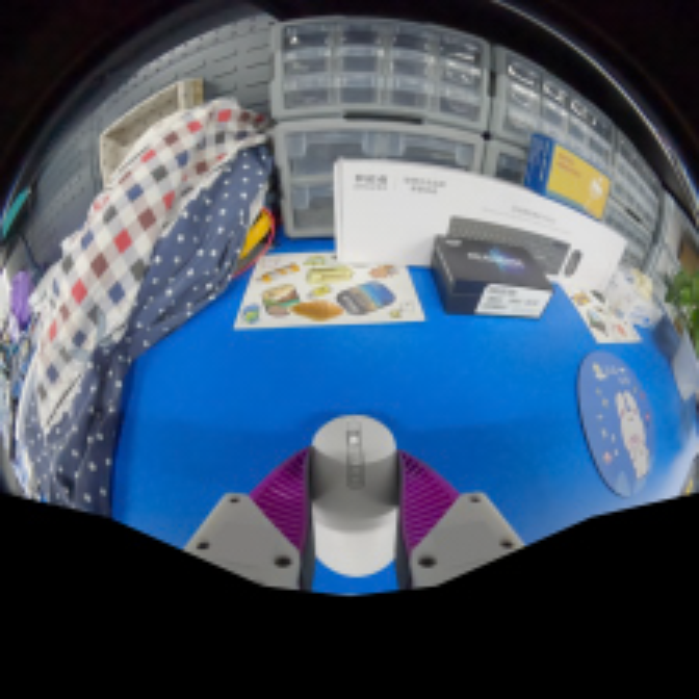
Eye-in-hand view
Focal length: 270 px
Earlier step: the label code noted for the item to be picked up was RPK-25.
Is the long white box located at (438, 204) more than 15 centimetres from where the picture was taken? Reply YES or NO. YES
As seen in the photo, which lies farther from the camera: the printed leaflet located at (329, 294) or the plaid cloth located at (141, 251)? the printed leaflet
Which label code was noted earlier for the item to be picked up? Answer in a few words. Label code RPK-25
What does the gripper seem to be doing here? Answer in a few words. Gripping a whitish rounded object
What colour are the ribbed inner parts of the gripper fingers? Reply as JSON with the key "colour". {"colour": "purple"}
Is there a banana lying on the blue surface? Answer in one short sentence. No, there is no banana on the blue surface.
